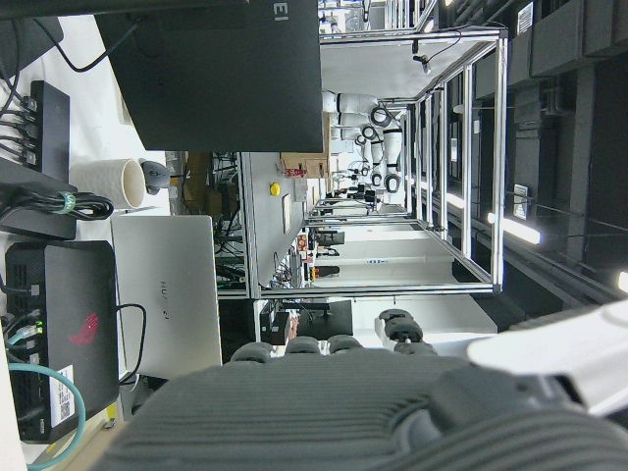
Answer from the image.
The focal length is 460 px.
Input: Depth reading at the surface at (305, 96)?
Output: 72.5 cm
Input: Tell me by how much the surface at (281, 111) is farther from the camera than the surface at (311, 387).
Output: 65.6 cm
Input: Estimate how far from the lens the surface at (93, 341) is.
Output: 72.0 cm
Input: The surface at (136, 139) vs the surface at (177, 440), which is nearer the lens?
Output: the surface at (177, 440)
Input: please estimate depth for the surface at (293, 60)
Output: 67.6 cm
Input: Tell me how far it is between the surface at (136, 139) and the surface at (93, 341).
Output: 38.7 cm
